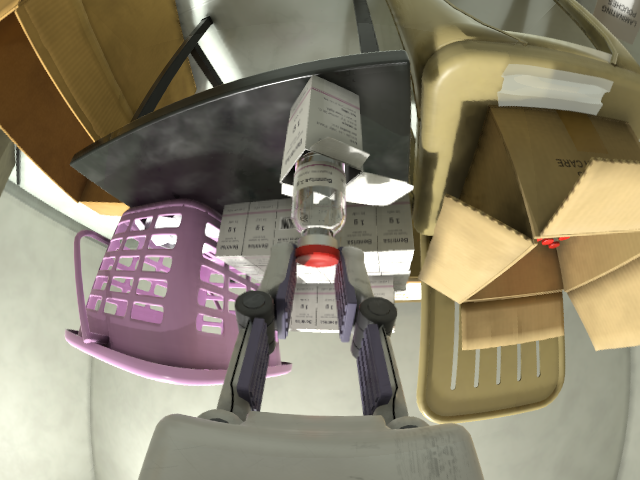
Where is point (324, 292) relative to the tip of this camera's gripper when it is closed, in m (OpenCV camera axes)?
(0.008, 0.056, 0.262)

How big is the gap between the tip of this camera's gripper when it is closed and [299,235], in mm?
162

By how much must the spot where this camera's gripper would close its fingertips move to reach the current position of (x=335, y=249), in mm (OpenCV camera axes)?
(9, -16, -2)

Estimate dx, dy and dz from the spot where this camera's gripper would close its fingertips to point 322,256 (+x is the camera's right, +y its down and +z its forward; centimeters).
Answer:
(0.3, -1.2, -0.5)

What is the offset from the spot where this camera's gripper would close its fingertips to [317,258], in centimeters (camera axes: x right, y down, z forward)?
(0.1, -1.1, 0.0)

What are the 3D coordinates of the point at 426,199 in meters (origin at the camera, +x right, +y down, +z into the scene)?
(0.156, -0.059, 0.384)

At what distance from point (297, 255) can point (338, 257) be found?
2.0 centimetres

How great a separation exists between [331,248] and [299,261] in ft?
0.061

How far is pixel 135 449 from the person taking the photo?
115.4 cm

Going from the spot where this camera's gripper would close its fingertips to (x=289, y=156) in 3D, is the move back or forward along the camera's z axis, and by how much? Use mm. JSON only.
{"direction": "forward", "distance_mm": 24}

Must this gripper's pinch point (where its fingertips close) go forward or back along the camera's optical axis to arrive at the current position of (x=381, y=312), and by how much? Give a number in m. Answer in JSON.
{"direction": "back", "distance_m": 0.037}

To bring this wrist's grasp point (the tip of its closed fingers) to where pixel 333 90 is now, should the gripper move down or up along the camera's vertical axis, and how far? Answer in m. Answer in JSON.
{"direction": "up", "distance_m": 0.118}

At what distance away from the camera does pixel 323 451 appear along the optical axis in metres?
0.043

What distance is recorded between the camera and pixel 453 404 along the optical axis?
0.415m

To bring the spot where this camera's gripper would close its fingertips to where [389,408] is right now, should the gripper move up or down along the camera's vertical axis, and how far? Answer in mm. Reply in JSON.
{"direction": "down", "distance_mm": 30}

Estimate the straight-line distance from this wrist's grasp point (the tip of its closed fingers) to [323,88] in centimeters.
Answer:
12.0

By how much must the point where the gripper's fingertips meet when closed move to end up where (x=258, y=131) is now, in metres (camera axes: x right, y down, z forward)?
(-0.049, -0.109, 0.078)

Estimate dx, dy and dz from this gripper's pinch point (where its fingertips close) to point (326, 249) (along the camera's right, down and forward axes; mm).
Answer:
(5, -16, -6)

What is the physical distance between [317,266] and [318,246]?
2.0cm

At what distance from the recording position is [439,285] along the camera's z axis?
0.381 meters
